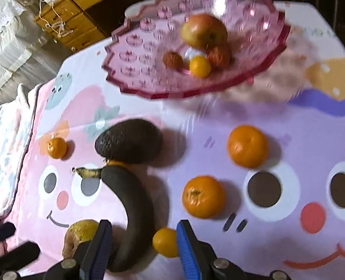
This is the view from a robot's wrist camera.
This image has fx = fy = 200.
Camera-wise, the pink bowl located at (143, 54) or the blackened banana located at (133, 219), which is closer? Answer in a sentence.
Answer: Between the blackened banana located at (133, 219) and the pink bowl located at (143, 54), the nearer to the camera turns out to be the blackened banana.
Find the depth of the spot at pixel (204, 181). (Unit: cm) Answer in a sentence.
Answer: From where the picture was taken, the spot at pixel (204, 181) is about 19.2 cm away.
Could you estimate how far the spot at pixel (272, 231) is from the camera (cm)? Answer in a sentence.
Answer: Along the camera's viewing axis, the spot at pixel (272, 231) is 17.6 cm out.
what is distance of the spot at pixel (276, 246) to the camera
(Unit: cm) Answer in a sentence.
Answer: Measured from the camera, the spot at pixel (276, 246) is 16.8 cm away.
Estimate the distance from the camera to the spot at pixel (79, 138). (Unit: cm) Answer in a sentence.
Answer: The spot at pixel (79, 138) is at a depth of 33.6 cm.
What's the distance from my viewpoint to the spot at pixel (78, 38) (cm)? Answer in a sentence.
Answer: The distance from the camera to the spot at pixel (78, 38) is 119.5 cm.
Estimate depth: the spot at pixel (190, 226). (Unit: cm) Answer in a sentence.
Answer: The distance from the camera to the spot at pixel (190, 226) is 10.8 cm.
